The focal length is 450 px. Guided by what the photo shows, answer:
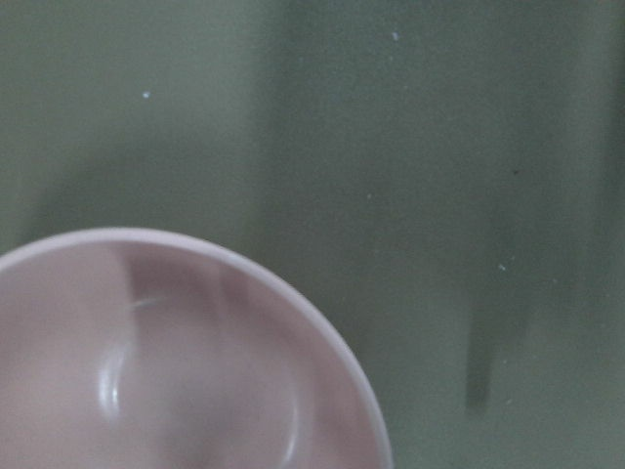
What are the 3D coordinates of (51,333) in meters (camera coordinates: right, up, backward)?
(-0.089, -0.034, -0.153)

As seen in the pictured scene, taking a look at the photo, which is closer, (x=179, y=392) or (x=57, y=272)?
(x=57, y=272)

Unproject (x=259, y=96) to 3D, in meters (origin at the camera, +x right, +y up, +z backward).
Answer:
(-0.020, 0.049, -0.163)

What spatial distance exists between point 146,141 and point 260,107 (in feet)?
0.142

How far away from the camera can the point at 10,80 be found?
16.5 centimetres

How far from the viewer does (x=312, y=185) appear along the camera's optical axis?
0.542ft

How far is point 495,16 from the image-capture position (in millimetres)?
159

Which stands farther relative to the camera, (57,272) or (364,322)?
(364,322)

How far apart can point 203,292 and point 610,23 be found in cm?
17.3

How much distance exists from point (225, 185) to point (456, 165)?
8.4 centimetres

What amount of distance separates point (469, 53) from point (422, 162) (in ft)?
0.136

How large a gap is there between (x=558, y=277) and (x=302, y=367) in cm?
10.0

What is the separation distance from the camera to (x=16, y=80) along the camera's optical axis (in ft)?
0.542

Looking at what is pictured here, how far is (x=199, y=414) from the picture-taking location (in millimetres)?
170

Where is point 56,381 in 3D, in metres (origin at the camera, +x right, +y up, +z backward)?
(-0.090, -0.052, -0.158)

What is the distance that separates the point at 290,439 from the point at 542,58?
0.545 ft

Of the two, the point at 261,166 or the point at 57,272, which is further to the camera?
the point at 261,166

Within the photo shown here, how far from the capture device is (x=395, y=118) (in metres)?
0.163

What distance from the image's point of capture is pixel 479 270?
6.53 inches

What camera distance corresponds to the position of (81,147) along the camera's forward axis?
166mm

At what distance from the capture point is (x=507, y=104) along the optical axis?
161mm
